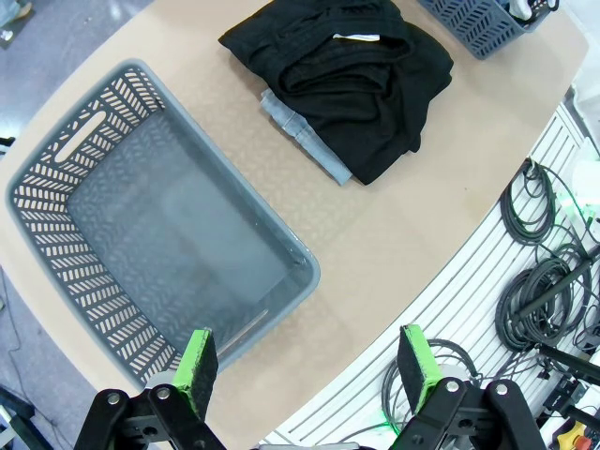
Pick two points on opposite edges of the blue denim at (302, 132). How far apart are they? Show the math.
Actual size: about 15.6 cm
Edges: (262, 92), (348, 178)
Size in pixels = sqrt((348 - 262)^2 + (178 - 92)^2) = 122 px
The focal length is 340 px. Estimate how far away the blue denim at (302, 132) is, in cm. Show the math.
Distance = focal length * actual size / size in pixels = 340 * 15.6 / 122 = 43.5 cm
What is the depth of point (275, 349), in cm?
42.3
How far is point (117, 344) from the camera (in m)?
0.307
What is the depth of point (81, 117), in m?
0.304
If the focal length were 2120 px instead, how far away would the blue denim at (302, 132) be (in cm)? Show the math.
Distance = focal length * actual size / size in pixels = 2120 * 15.6 / 122 = 271.1 cm
